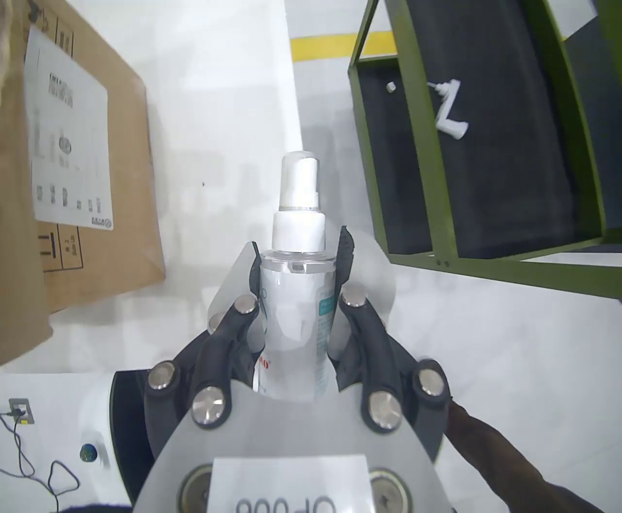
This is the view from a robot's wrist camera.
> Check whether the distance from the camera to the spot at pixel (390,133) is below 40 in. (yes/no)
Yes.
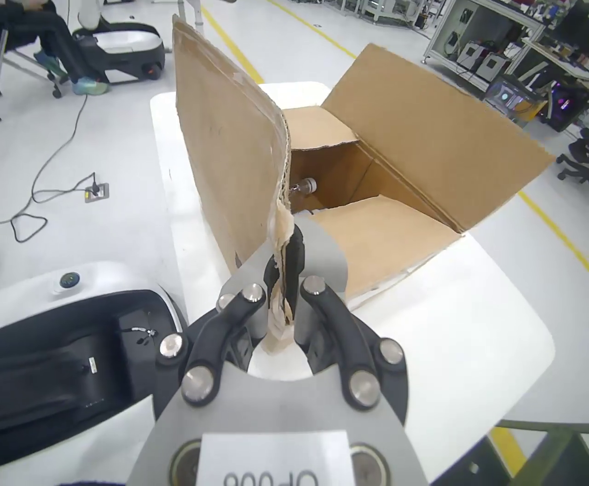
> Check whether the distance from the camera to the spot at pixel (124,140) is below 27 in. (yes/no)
No.
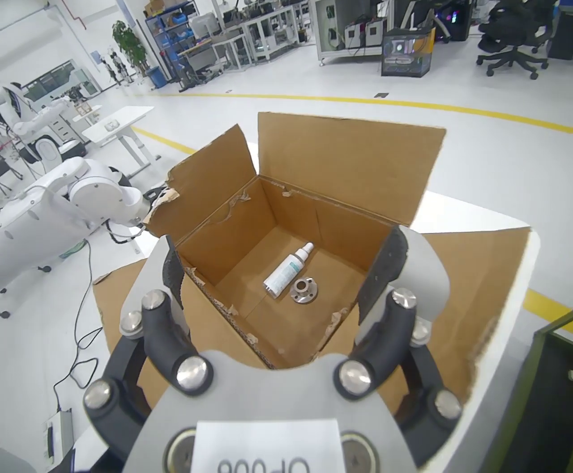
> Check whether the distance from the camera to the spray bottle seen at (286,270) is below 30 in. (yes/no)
Yes.
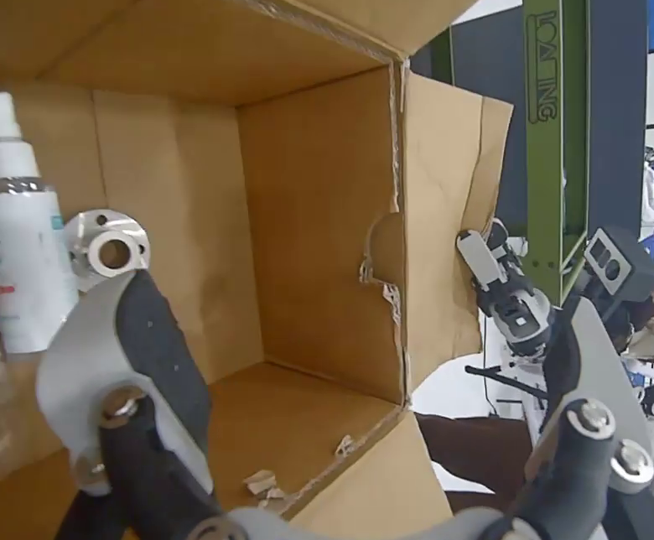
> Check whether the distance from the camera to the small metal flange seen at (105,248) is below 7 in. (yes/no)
No.
